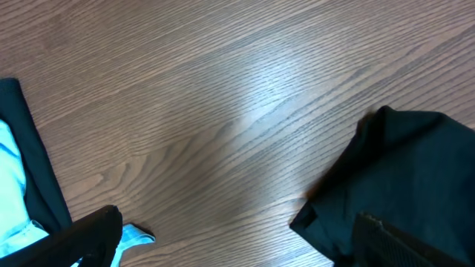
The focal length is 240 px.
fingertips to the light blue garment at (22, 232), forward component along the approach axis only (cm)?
Along where the gripper points, the separation between its tips and the light blue garment at (22, 232) is 14.0 cm.
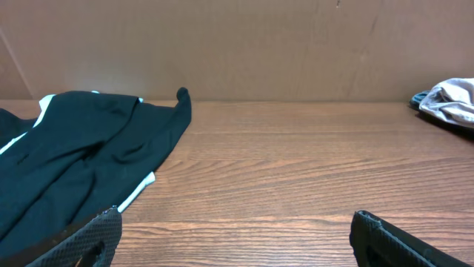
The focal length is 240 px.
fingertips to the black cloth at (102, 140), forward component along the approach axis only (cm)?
Along where the gripper points, the separation between its tips and the black cloth at (102, 140) is 27.9 cm.
